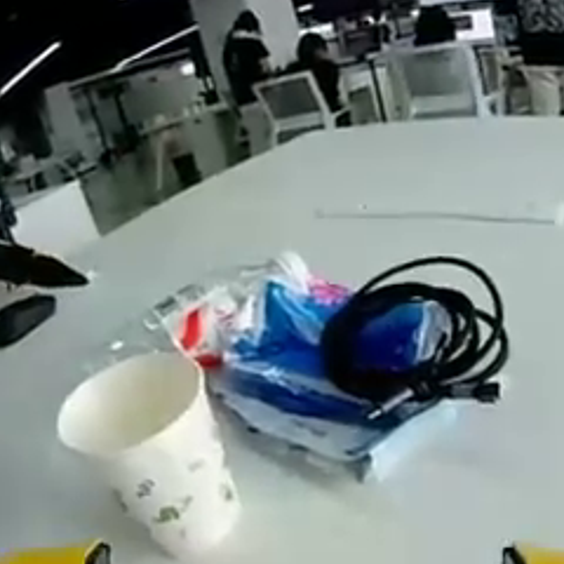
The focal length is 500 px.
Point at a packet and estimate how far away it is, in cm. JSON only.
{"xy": [301, 374], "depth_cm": 29.4}
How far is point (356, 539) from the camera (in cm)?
20.7
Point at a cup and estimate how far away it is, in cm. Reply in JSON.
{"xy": [156, 445], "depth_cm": 18.1}
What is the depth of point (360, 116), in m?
3.538
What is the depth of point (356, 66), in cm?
333.4
